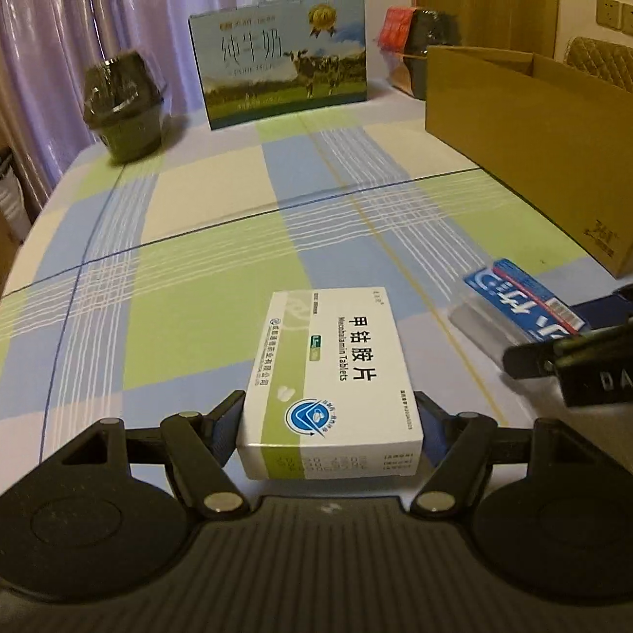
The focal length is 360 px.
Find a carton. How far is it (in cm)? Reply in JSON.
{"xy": [600, 161], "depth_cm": 21.9}
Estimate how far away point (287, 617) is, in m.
0.035
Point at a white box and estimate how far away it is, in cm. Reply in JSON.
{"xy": [330, 403], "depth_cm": 13.5}
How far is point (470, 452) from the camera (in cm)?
7.7
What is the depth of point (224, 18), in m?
0.387
